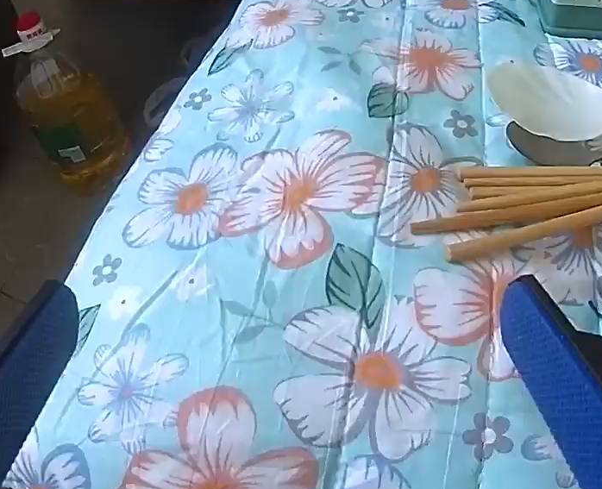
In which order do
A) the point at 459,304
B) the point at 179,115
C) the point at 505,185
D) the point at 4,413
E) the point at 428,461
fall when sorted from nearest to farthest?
the point at 4,413 < the point at 428,461 < the point at 459,304 < the point at 505,185 < the point at 179,115

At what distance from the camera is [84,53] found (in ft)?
2.734

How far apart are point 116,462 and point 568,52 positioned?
0.330m

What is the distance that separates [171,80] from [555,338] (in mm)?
1067

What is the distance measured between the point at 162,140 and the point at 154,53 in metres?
0.830

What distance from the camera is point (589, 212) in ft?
0.677

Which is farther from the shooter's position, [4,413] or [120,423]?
[120,423]

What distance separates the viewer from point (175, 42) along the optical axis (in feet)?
3.528

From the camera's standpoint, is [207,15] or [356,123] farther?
[207,15]

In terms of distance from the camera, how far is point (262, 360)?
0.196 meters

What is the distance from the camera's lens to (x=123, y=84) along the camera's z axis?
94.4 cm

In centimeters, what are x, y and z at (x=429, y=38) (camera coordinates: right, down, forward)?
(8.0, -12.5, 30.2)

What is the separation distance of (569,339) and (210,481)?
0.457 feet

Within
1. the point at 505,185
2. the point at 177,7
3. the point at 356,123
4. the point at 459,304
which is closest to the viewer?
the point at 459,304

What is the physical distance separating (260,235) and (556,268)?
128 millimetres

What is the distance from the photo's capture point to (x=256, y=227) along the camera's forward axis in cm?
23.4

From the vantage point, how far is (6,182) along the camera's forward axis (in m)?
0.953

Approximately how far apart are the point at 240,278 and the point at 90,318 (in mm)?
69

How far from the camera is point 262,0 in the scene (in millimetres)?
348

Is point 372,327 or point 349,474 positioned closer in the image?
point 349,474

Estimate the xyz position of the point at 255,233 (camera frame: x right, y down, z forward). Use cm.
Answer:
(-2.0, -0.5, 23.3)

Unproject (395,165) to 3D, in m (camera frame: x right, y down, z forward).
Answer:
(0.044, -0.036, 0.242)

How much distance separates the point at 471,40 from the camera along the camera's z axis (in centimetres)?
30.1
